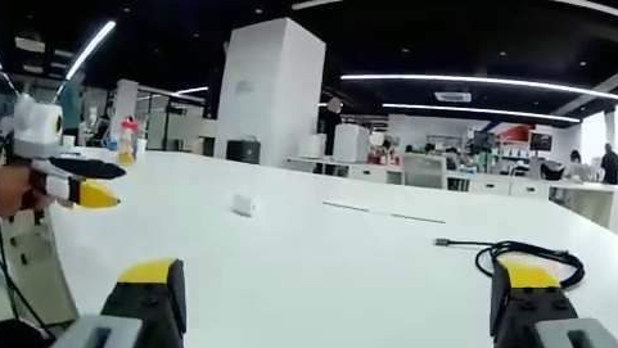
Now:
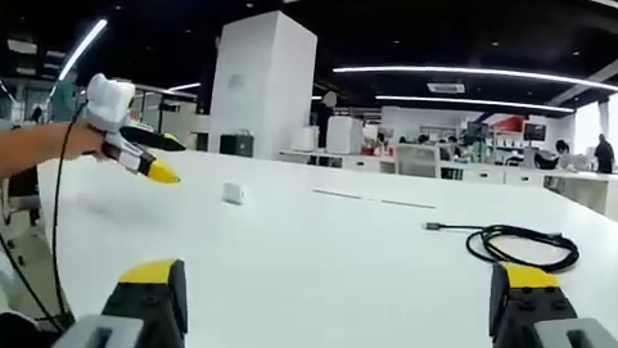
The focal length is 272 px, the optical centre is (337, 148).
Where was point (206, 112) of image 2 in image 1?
[213, 116]
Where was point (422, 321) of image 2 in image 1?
[434, 340]
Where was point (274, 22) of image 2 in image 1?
[282, 28]
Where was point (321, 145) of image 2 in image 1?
[328, 153]
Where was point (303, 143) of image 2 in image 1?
[310, 150]
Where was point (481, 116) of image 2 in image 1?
[487, 125]
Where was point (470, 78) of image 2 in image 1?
[477, 87]
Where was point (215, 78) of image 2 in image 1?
[222, 83]
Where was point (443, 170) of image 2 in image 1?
[450, 180]
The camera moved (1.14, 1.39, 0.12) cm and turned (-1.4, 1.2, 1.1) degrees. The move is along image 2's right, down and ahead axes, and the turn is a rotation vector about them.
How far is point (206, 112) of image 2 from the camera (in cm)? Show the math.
In image 1: (213, 116)
Lens distortion: too large to triangulate
Estimated depth ≈ 372.1 cm
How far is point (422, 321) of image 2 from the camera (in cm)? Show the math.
In image 1: (434, 340)
Lens distortion: too large to triangulate
Estimated depth ≈ 16.2 cm
